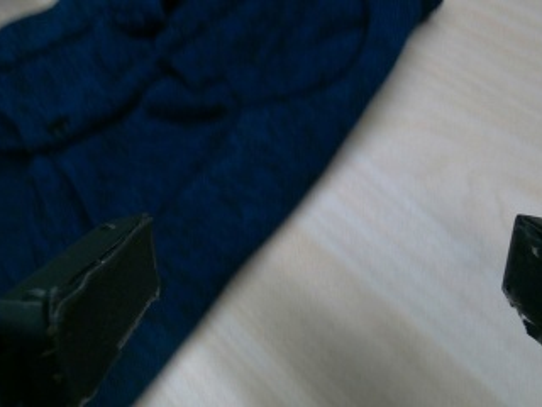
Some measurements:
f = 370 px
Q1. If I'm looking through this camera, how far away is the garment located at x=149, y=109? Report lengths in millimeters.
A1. 184 millimeters

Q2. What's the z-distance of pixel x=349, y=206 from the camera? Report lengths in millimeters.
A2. 158 millimeters

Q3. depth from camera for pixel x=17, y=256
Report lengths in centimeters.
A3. 16.7 centimeters

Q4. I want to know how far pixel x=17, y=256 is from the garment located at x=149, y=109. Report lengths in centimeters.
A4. 8.7 centimeters

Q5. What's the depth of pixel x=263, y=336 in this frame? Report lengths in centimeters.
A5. 14.1 centimeters

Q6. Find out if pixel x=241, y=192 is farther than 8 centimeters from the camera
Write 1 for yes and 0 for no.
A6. 1

